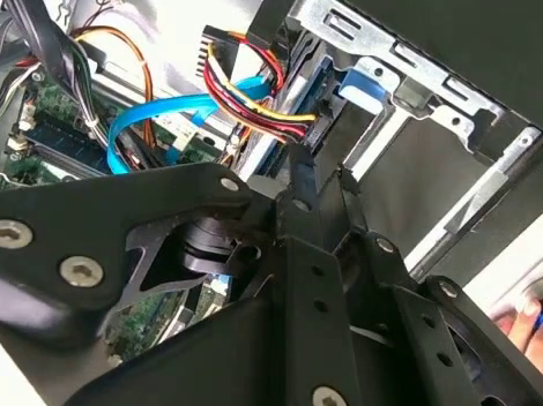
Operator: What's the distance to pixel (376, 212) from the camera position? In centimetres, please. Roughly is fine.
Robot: Roughly 30 cm from the viewpoint.
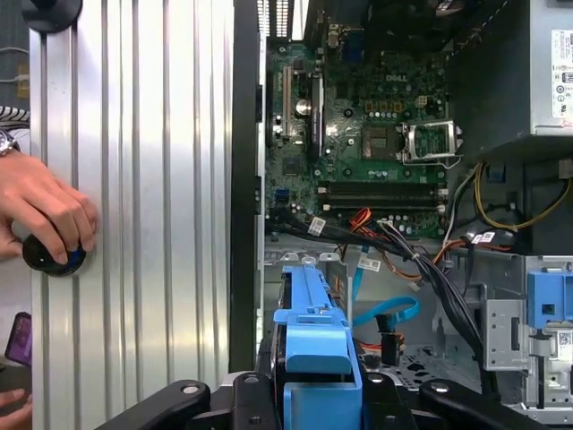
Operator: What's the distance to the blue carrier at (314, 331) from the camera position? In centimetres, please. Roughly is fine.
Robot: Roughly 11 cm from the viewpoint.
